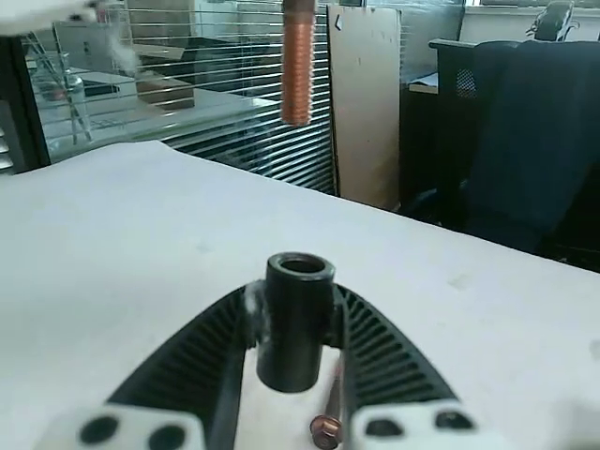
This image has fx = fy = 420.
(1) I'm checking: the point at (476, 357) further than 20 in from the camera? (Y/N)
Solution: N.
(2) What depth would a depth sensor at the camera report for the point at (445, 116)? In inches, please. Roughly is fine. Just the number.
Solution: 27
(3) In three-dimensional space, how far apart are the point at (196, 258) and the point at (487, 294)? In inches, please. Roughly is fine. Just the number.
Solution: 11
